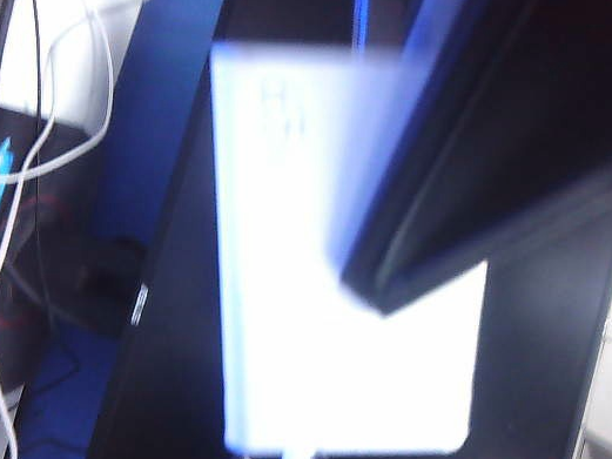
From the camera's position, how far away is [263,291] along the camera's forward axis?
8.7 centimetres

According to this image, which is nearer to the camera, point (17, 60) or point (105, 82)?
point (17, 60)

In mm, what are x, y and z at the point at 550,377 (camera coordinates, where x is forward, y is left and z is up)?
(385, -180, -109)

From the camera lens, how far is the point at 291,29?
1.485ft

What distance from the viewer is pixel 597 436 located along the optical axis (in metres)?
2.775

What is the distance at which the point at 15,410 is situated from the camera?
56.6cm

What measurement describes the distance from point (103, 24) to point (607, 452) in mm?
3040

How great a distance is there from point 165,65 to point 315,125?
1.889ft

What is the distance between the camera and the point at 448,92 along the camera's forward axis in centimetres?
7.0

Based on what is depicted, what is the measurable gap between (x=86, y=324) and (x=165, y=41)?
31.9 cm

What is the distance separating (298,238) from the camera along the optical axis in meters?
0.085

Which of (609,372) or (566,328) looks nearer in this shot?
(566,328)

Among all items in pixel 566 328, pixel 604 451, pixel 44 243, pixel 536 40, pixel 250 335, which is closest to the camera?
pixel 536 40

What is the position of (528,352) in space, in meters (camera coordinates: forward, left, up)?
(0.390, -0.166, -0.092)

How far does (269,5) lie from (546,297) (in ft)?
1.063

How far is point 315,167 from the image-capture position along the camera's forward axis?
8.2cm

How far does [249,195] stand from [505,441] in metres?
0.378

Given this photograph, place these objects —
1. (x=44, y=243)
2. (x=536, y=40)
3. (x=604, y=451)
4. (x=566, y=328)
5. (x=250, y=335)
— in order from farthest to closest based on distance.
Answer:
1. (x=604, y=451)
2. (x=44, y=243)
3. (x=566, y=328)
4. (x=250, y=335)
5. (x=536, y=40)

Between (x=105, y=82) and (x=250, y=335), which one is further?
(x=105, y=82)

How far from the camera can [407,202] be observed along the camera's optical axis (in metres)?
0.078

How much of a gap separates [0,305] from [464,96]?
50.4cm

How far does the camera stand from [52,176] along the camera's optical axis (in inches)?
19.89

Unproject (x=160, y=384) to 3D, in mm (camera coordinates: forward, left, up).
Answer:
(444, 120, -128)
